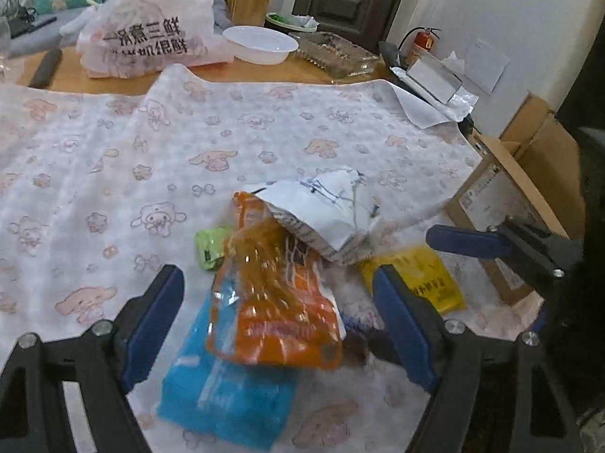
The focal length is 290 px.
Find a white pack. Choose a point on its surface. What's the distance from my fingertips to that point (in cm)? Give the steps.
Where the fingertips would meet: at (278, 265), depth ≈ 13.1 cm
White pack: at (322, 211), depth ≈ 19.8 cm
Ahead = object depth − fingertip depth = 19.8 − 13.1 = 6.7 cm
Right of the fingertips ≈ 3.0 cm
Down from the fingertips ≈ -2.0 cm
Distance = √(ahead² + right² + down²) = √(6.7² + 3.0² + (-2.0)²) = 7.6 cm
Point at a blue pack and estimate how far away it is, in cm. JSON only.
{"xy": [227, 396], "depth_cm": 12.1}
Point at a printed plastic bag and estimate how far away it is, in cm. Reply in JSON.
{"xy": [151, 30], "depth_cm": 31.5}
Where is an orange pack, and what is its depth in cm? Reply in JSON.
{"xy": [279, 306], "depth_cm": 15.4}
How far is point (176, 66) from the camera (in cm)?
33.6
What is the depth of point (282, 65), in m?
0.51
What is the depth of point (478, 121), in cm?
152.4
